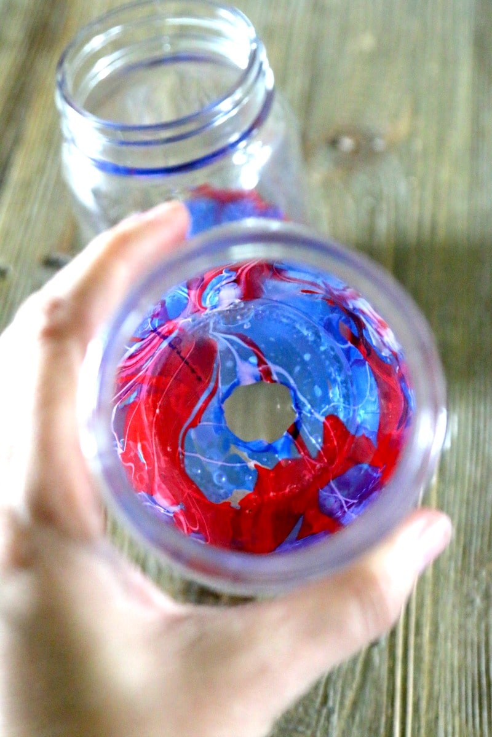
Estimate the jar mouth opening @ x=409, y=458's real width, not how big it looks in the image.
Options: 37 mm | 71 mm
71 mm
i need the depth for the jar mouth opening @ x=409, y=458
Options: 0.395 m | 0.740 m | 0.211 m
0.211 m
